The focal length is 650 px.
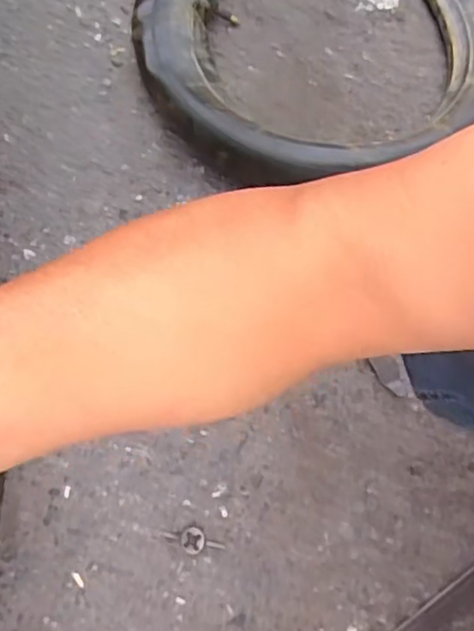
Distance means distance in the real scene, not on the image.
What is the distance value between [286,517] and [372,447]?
3.81 inches

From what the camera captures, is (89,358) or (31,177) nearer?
(89,358)

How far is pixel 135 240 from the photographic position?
23.9cm

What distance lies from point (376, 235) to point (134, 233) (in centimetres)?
9.2

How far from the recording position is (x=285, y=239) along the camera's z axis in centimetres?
24.8

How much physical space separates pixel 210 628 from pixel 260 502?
0.102 m

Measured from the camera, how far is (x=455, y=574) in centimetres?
56.9

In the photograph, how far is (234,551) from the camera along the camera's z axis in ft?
1.856

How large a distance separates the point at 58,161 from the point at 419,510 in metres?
0.471

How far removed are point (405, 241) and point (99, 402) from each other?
12.3cm

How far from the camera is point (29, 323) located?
20.4 cm

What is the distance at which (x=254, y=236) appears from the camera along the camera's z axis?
0.245 metres

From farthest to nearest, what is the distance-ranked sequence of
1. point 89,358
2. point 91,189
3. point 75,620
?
point 91,189 → point 75,620 → point 89,358

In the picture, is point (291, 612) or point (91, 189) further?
point (91, 189)

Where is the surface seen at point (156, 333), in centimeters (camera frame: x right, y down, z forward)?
(-2.8, 0.5, 22.2)

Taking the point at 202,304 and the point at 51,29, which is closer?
the point at 202,304

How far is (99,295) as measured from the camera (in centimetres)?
21.9

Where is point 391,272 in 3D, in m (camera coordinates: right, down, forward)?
(0.058, -0.017, 0.243)

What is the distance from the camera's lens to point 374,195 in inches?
9.60

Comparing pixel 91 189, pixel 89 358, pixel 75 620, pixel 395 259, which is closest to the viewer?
pixel 89 358

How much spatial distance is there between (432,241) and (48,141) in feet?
1.695

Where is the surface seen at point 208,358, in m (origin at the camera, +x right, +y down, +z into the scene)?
(-0.010, 0.015, 0.237)

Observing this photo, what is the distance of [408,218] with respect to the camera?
23.8 cm
